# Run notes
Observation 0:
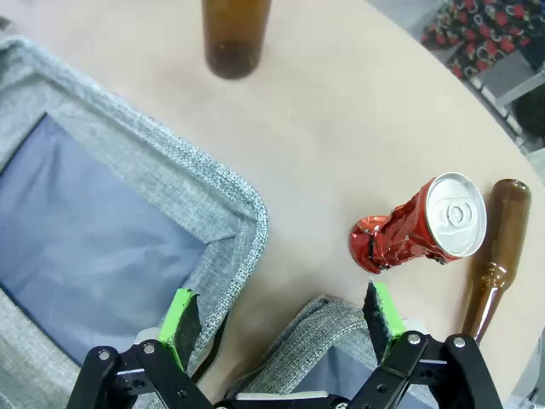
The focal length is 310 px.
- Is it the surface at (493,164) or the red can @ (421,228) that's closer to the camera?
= red can @ (421,228)
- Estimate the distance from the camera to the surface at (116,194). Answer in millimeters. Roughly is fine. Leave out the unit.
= 240
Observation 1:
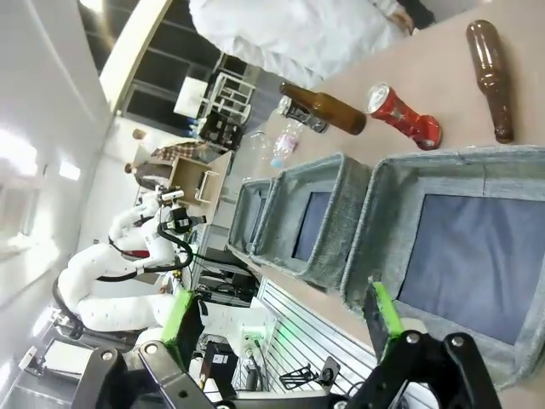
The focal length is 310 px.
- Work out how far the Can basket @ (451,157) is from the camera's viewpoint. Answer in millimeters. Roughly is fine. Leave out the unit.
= 307
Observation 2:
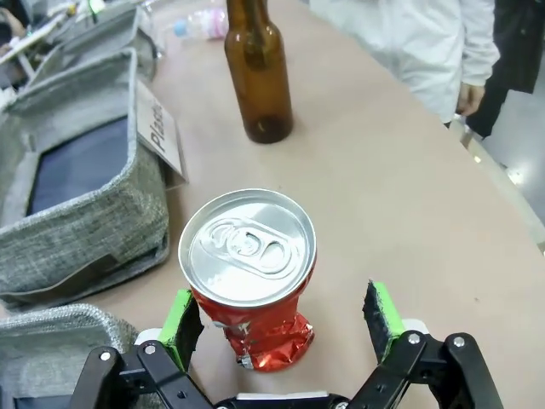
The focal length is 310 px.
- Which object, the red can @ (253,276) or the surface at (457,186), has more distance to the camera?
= surface at (457,186)
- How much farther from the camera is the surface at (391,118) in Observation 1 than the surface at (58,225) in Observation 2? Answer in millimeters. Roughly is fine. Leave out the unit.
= 225
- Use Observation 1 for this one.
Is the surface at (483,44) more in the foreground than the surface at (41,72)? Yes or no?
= Yes
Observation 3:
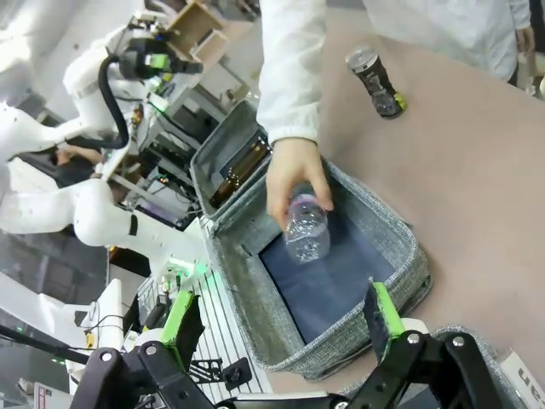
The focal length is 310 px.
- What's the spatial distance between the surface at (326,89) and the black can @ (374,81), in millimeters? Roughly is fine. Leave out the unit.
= 240
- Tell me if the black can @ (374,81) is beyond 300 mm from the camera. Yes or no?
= Yes
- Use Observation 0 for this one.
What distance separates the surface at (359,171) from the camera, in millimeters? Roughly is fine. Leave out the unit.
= 283
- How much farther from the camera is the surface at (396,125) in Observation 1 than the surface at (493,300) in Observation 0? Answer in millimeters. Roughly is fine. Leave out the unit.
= 163
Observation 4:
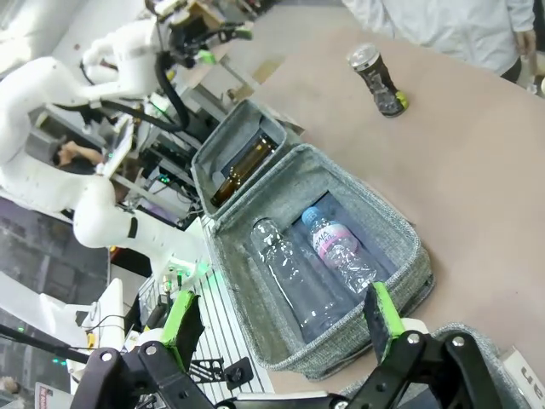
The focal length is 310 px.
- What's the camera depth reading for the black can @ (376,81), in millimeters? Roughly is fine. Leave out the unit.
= 437
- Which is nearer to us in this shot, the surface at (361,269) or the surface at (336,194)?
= surface at (361,269)
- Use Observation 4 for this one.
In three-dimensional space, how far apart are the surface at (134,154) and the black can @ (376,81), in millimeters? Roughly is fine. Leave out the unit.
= 2064
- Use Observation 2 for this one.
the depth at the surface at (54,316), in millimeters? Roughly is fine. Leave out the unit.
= 140
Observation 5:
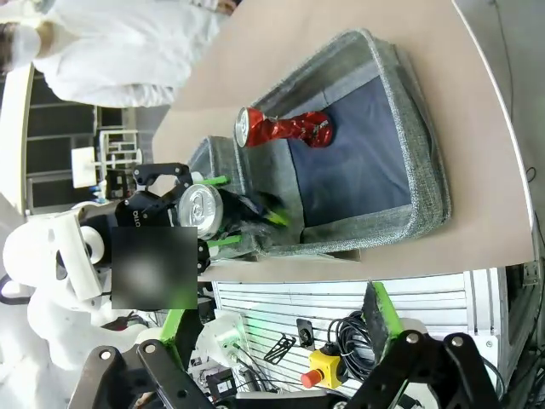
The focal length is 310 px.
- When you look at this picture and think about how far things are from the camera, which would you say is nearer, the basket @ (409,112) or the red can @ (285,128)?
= basket
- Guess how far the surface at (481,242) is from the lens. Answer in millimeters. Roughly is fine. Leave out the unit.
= 271
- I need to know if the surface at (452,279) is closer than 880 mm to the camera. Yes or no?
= Yes
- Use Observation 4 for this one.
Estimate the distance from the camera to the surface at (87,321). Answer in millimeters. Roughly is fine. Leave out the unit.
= 942
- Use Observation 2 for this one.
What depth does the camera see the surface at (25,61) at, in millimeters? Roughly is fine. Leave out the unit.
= 1535
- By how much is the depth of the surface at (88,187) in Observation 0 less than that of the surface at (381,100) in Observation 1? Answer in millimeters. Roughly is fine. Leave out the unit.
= 155
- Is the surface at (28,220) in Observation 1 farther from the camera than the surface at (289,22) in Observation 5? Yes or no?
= Yes
